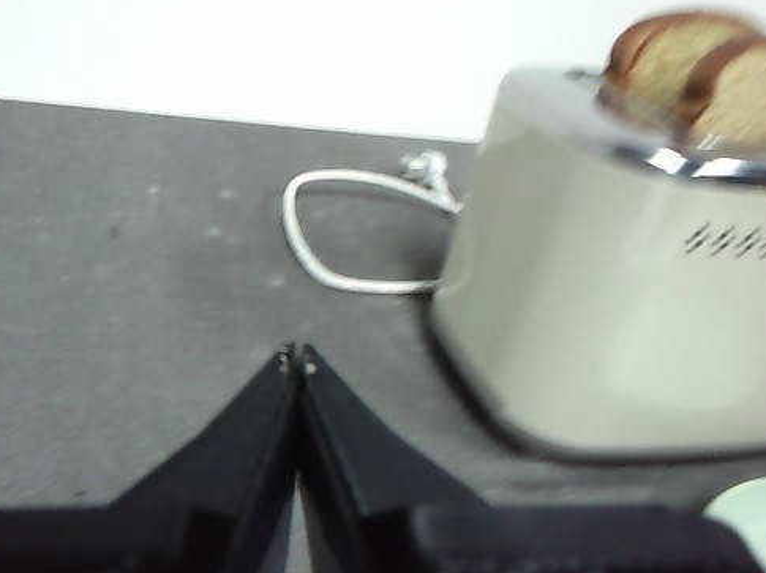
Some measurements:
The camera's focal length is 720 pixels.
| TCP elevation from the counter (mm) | 185 |
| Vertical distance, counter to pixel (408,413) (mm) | 0 |
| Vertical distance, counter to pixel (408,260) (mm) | 0 |
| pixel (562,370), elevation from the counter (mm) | 63 |
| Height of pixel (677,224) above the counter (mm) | 154 |
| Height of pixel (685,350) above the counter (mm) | 87 |
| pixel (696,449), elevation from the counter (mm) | 17 |
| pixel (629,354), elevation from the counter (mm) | 82 |
